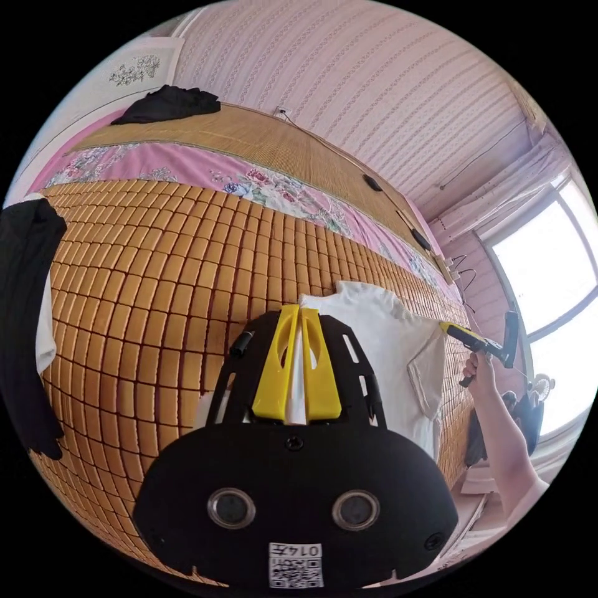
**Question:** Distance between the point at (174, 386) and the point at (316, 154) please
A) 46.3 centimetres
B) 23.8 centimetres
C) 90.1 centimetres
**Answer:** C

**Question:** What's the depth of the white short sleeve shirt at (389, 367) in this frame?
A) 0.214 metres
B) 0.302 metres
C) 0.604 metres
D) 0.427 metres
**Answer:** B

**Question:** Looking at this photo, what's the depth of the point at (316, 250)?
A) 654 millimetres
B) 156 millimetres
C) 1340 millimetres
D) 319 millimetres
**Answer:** D

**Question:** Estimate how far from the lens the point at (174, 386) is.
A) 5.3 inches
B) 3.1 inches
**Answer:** A

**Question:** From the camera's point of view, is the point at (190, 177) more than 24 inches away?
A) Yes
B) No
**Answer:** B

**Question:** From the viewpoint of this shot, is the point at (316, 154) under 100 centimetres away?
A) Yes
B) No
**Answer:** A

